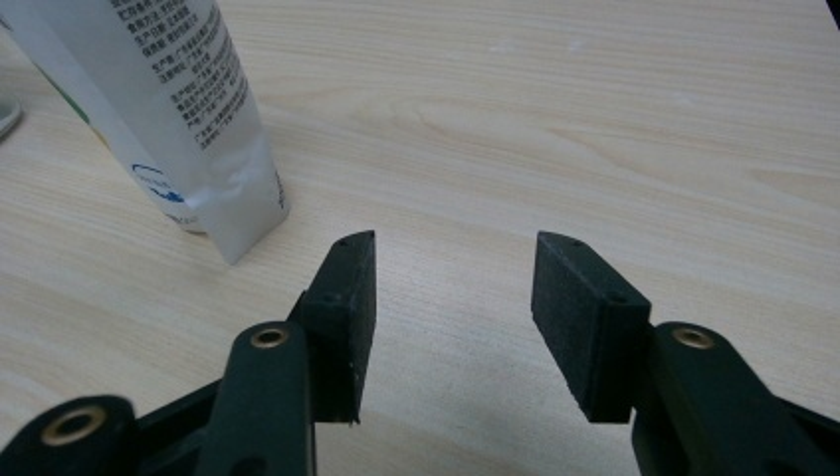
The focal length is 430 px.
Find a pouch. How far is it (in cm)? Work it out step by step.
Location: (187, 110)
Edge pixels: (106, 142), (228, 35)
Span in the image = √((228 - 106)² + (142 - 35)²) = 162 px
Real span ≈ 4.9 cm
Depth = focal length · real span / span in the image = 430 · 4.9 / 162 = 13.0 cm
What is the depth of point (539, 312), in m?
0.10
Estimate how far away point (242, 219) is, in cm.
15.9
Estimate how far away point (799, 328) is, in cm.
13.8
